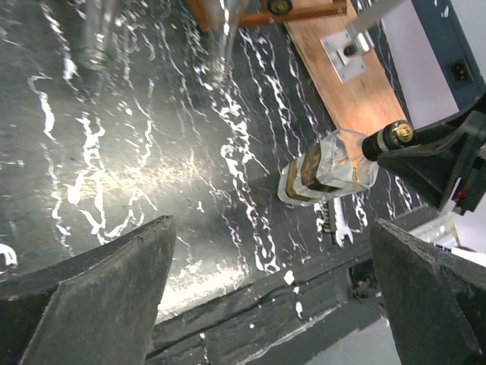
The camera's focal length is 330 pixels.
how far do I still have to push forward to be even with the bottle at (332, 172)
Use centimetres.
18.0cm
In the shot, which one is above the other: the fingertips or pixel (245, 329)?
the fingertips
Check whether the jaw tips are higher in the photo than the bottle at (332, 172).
no
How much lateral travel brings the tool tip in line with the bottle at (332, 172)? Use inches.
right by 2.7in
